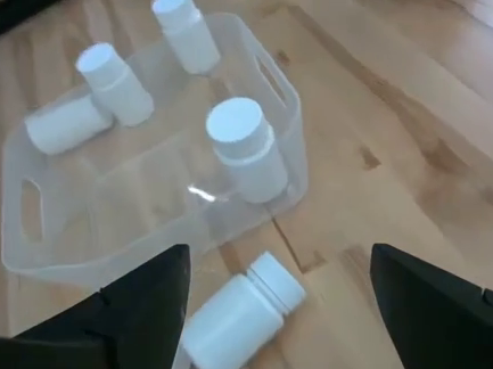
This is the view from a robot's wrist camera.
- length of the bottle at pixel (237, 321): 7 cm
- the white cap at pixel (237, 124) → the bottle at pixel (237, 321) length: 11 cm
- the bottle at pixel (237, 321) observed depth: 20 cm
